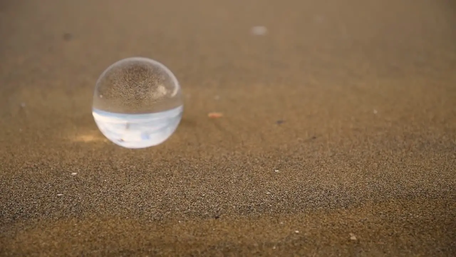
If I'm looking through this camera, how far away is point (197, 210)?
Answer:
0.602 metres
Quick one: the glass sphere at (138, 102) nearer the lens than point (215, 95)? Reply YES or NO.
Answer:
YES
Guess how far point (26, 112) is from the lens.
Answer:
0.768 metres
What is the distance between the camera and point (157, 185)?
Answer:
0.635 metres
